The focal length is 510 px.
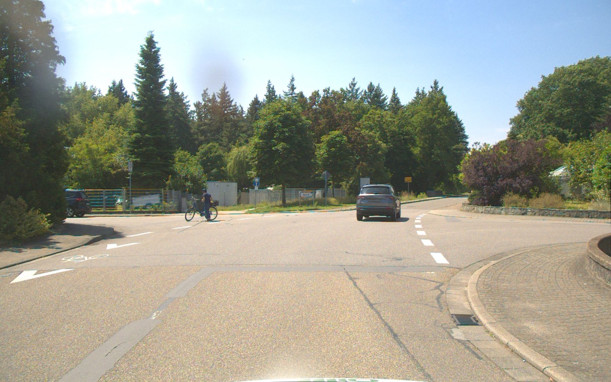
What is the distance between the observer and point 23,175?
17408mm

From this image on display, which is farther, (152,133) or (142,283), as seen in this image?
(152,133)

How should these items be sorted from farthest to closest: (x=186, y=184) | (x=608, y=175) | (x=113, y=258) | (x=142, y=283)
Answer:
(x=186, y=184)
(x=608, y=175)
(x=113, y=258)
(x=142, y=283)

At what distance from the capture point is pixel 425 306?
6899mm

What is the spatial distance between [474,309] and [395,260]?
405cm

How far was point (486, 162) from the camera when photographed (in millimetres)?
34383

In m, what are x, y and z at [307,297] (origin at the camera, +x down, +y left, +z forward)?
(1.49, 0.05, 7.34)

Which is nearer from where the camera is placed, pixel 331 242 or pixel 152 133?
pixel 331 242

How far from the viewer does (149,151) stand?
132 feet

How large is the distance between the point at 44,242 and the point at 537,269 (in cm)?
1333

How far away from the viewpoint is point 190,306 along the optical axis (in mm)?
6704

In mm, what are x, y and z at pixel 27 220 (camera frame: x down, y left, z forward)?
(921, 8343, 15153)

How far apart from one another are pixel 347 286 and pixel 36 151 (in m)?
17.2

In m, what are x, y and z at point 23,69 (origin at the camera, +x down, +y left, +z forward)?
(-4.29, 10.92, 19.56)

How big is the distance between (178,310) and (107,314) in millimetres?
855

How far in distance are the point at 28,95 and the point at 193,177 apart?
27507 mm

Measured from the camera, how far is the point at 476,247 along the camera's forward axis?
12.7 meters

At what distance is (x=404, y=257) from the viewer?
11.2 metres

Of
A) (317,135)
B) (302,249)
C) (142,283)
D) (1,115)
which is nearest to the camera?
(142,283)

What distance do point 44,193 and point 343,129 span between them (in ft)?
126

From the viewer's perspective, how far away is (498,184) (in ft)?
105

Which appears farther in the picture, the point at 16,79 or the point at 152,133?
the point at 152,133

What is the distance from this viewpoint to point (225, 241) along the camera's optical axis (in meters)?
14.7
